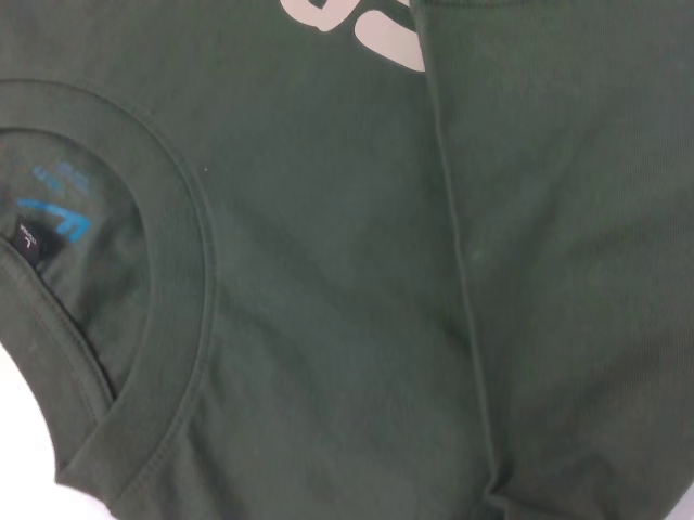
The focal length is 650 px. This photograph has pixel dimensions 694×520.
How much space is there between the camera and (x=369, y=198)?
23.7 cm

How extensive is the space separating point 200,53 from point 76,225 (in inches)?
3.22

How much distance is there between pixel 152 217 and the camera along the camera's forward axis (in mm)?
249

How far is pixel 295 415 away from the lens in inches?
8.97

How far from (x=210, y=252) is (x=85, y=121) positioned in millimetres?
77

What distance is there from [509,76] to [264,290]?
0.116 m

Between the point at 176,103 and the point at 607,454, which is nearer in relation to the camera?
the point at 607,454

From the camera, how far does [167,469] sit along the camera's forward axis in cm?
23.5

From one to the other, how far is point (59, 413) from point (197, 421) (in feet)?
0.178

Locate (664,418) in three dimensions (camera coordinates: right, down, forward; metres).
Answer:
(0.098, 0.049, 0.208)

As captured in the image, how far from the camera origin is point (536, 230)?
22.3 cm

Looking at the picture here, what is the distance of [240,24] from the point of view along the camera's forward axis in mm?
256

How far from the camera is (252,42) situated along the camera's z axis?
0.835ft

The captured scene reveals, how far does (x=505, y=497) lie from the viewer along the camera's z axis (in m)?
0.214

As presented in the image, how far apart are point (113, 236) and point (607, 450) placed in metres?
0.189

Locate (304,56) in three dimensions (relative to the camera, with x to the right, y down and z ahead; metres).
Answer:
(-0.019, -0.078, 0.250)

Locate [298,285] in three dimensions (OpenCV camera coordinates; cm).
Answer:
(-2.0, 0.8, 23.4)

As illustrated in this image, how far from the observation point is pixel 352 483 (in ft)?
0.729

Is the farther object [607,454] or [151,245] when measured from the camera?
[151,245]

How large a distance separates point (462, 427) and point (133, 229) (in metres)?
0.141
